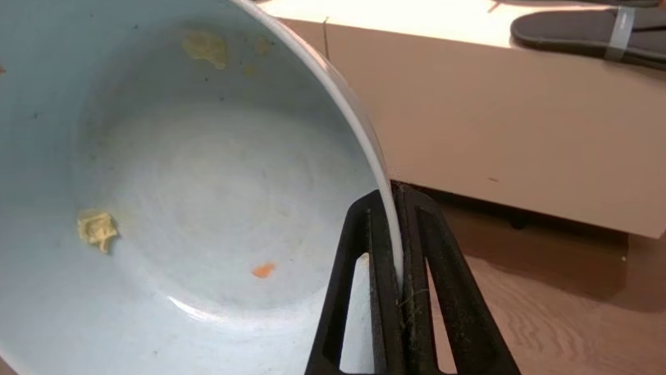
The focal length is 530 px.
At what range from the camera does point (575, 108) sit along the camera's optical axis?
75.4 cm

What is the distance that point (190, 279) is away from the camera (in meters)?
0.193

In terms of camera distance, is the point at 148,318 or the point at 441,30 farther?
the point at 441,30

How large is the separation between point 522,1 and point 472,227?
1.418 feet

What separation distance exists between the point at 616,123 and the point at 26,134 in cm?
76.6

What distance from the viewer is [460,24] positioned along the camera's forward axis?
79.8 centimetres

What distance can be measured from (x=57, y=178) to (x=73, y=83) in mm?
34

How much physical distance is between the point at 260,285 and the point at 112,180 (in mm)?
63

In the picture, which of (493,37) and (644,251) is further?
(644,251)

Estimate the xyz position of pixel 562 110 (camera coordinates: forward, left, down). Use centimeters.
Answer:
(76.5, -33.4, -11.2)

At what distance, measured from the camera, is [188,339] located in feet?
0.604

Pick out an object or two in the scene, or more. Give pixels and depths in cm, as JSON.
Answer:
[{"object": "bowl", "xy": [135, 201], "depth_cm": 18.8}]

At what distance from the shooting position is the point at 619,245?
38.77 inches

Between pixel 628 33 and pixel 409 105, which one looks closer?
pixel 628 33

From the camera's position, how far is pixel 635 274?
0.932 m

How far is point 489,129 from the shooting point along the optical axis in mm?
841

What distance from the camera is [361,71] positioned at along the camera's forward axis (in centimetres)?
87.4

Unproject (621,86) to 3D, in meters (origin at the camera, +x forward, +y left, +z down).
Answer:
(0.705, -0.388, -0.135)
